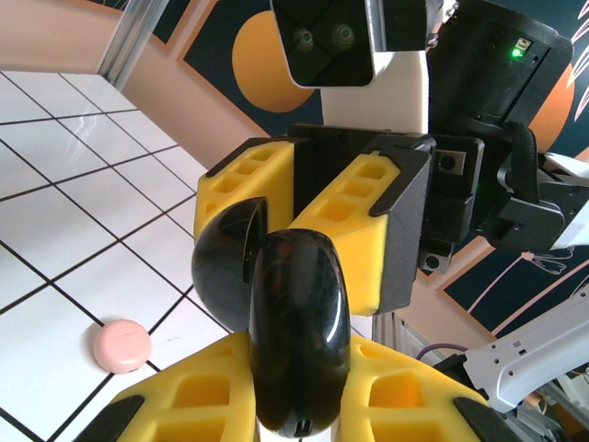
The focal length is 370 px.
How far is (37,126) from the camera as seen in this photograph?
47.0 centimetres

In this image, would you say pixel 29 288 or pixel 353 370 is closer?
pixel 353 370

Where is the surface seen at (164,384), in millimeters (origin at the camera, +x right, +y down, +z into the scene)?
(-24, 30, 67)

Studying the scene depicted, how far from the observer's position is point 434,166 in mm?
155

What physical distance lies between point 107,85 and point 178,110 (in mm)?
134

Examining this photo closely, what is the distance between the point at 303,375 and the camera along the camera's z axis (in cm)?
6.4

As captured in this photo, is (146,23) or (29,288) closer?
(29,288)

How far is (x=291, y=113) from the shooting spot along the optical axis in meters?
0.698

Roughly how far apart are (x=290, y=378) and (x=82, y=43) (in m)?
0.759

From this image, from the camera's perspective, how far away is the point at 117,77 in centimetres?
72.8

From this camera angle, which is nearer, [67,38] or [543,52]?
[543,52]

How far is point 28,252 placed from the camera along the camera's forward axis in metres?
0.342

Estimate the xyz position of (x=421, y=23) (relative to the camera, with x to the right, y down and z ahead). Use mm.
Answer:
(46, -71, 129)

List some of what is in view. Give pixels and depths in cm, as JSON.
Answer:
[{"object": "pink disc", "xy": [121, 345], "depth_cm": 31.8}, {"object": "glossy black charging case", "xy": [294, 341], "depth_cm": 6.4}]

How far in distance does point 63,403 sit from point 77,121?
0.412 metres

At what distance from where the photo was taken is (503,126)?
0.206 metres

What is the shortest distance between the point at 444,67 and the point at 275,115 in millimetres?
540

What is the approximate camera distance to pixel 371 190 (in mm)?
117
